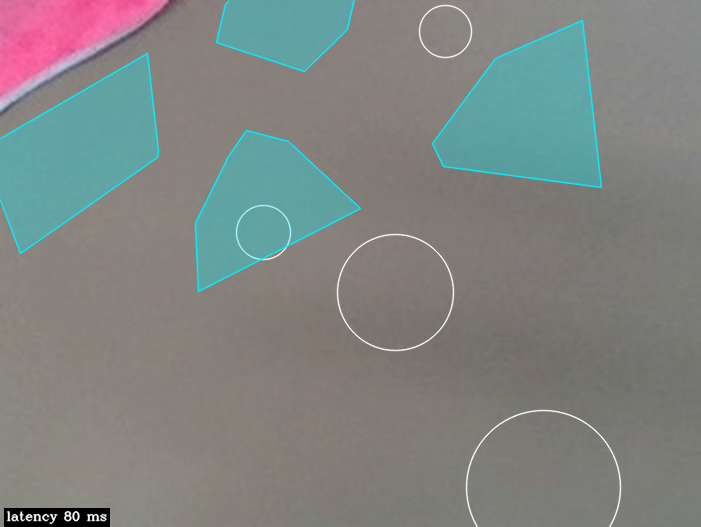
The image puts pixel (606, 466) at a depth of 69.1 cm.
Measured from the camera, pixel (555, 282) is 63.6 cm away.
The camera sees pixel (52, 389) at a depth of 62.0 cm.
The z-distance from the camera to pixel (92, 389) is 62.4 cm.
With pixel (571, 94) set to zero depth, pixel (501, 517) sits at 10.2 cm.
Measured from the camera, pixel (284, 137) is 58.1 cm away.
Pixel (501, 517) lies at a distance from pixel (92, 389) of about 27.8 cm.
